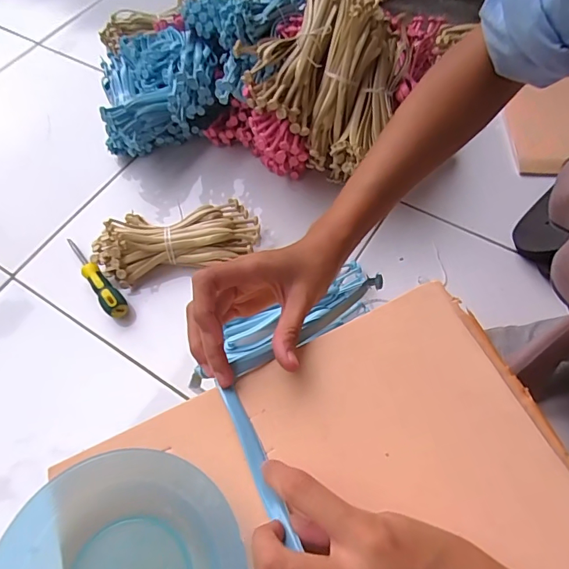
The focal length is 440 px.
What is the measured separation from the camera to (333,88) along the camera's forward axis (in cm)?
55.8

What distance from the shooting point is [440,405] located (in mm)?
275

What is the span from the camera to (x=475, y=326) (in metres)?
0.291

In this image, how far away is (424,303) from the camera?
30.0 cm

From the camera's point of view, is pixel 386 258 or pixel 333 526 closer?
pixel 333 526

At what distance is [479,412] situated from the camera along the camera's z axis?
27.2cm

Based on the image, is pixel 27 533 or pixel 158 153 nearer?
pixel 27 533

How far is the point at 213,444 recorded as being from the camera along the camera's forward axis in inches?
10.69

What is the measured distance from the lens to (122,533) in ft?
0.817

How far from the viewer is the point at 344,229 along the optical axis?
330 millimetres

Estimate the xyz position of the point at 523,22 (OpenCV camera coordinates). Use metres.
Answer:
(0.149, -0.163, 0.277)

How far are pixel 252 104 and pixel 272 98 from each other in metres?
0.047

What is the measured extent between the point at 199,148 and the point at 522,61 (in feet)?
1.669

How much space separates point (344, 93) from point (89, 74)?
0.569 meters

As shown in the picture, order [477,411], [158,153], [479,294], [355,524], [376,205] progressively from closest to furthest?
1. [355,524]
2. [477,411]
3. [376,205]
4. [479,294]
5. [158,153]

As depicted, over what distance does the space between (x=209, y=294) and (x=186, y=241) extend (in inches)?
13.26

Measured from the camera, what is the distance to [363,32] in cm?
53.5

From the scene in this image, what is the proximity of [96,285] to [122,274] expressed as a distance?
0.037 meters

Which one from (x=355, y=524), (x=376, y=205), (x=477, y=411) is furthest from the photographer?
(x=376, y=205)

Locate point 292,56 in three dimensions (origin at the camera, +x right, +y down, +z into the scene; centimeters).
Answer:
(1.0, -28.5, 55.5)

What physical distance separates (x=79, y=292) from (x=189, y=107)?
29.5cm

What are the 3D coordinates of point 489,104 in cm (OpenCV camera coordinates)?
(15.9, -14.0, 34.6)

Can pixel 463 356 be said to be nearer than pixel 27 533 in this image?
No
